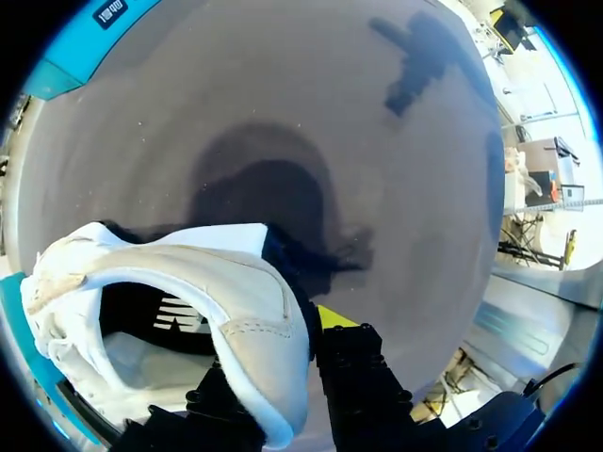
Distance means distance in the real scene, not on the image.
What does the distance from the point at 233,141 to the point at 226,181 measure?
3.0cm

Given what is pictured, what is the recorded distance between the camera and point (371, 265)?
6.07 inches

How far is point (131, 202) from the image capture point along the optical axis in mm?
123

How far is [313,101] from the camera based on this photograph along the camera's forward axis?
0.135 m

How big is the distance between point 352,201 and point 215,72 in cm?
16.3

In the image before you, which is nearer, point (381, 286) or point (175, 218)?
point (175, 218)

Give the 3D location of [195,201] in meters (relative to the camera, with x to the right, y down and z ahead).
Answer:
(-0.077, -0.021, 0.131)

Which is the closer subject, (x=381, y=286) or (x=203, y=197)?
(x=203, y=197)

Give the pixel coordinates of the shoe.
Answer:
(254, 311)

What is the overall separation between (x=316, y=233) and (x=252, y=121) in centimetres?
9.7

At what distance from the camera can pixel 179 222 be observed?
13.1 cm

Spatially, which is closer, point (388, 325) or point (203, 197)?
point (203, 197)

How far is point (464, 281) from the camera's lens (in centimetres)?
17.6

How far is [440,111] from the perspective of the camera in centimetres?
15.1

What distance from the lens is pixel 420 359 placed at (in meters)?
0.180

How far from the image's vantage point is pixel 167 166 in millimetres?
125

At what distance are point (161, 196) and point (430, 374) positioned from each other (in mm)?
392

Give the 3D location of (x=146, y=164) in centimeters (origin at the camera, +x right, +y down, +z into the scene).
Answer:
(-12.6, -5.5, 12.2)
